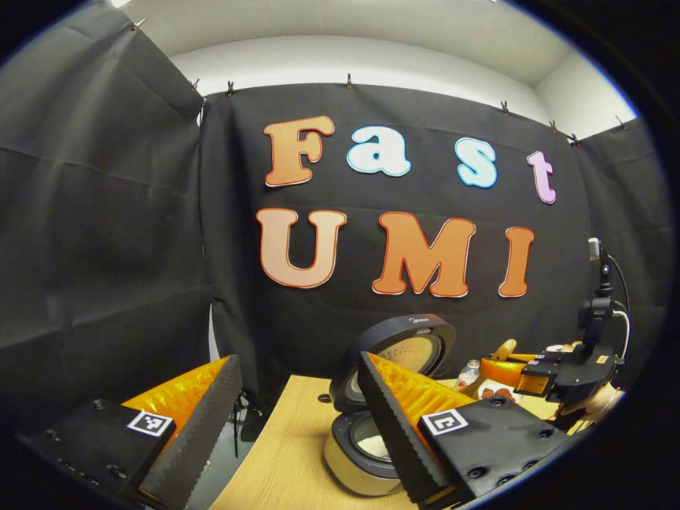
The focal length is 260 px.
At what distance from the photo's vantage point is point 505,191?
0.838 m

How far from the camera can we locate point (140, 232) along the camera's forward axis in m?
0.540

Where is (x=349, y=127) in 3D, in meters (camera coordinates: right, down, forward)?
(0.057, -0.559, 0.867)

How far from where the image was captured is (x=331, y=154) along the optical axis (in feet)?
2.858

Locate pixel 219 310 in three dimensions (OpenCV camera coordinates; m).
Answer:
(-0.485, 0.266, 0.922)

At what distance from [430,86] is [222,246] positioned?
126.6 cm

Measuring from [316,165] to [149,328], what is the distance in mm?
838

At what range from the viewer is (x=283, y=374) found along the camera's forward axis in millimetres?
987

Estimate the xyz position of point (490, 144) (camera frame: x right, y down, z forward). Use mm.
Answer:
(668, -513, 838)

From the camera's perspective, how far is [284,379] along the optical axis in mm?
996

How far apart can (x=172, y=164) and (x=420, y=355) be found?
971 millimetres

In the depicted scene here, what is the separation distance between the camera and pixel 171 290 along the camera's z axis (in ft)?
2.191

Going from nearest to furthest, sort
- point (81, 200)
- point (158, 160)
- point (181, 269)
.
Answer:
point (81, 200)
point (158, 160)
point (181, 269)

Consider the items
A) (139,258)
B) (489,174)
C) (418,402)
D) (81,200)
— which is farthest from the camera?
(489,174)

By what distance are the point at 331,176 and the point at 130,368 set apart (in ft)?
3.130

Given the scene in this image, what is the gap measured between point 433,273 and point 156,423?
89.6 centimetres

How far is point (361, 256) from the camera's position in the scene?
2.847ft

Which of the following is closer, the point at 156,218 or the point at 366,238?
the point at 156,218

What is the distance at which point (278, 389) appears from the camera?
1.030 meters

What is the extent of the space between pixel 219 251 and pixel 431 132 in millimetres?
1012

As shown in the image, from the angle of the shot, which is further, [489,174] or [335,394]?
[489,174]

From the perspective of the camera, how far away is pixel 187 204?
0.798 meters

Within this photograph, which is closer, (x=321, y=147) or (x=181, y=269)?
(x=181, y=269)
